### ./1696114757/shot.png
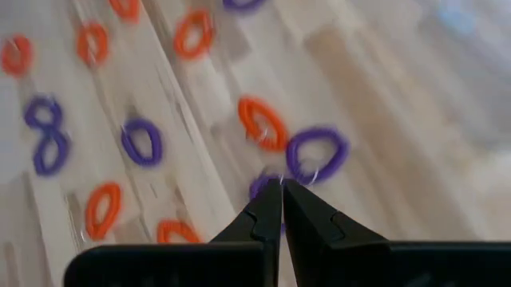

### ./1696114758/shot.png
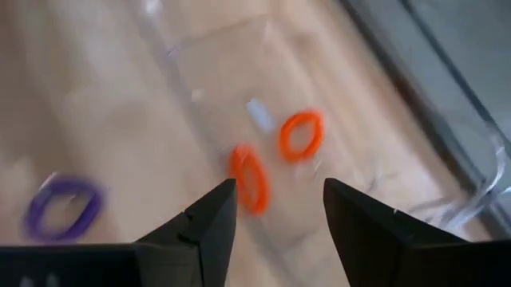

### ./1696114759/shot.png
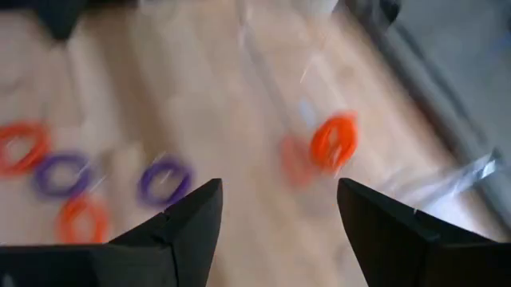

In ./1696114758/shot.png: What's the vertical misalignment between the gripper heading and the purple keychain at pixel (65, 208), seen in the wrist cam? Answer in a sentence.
The purple keychain at pixel (65, 208) is 0.066 m down.
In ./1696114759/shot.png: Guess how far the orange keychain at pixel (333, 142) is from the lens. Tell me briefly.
0.308 m.
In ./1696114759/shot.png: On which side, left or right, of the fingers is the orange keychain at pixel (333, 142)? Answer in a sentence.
I'd say right.
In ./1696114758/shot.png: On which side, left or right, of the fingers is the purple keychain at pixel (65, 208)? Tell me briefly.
Going by the photo, left.
